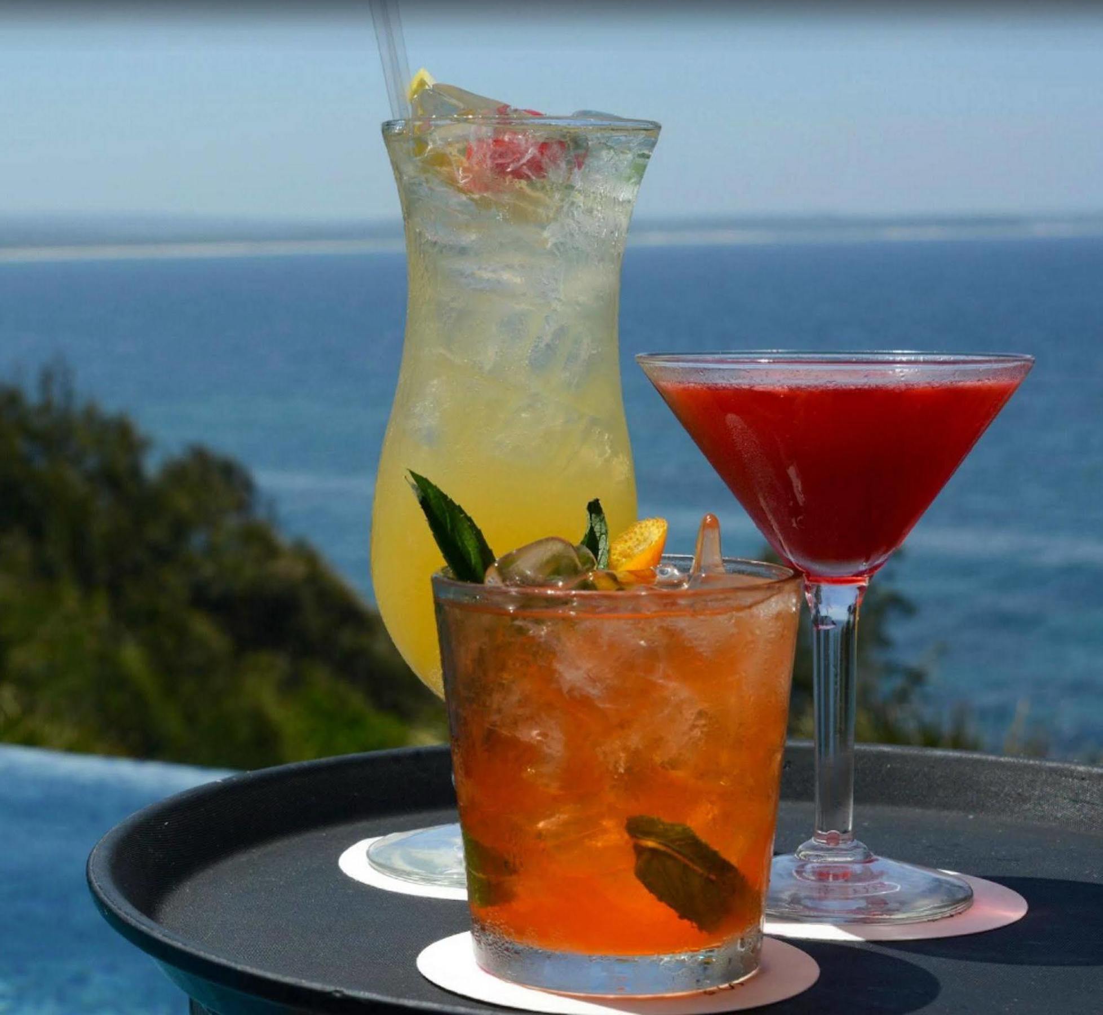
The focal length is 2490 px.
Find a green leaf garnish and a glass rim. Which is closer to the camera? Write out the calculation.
Green leaf garnish: pixel (685, 872), depth ≈ 60.7 cm
Glass rim: pixel (831, 358), depth ≈ 70.8 cm
Comparison: 60.7 < 70.8
Closer to the camera: green leaf garnish
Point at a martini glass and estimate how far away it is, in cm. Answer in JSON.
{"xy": [840, 533], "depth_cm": 73.7}
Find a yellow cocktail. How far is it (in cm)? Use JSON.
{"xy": [504, 340], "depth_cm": 77.2}
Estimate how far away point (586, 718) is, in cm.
60.2
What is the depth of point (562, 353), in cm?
77.6
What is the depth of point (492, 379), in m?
0.772
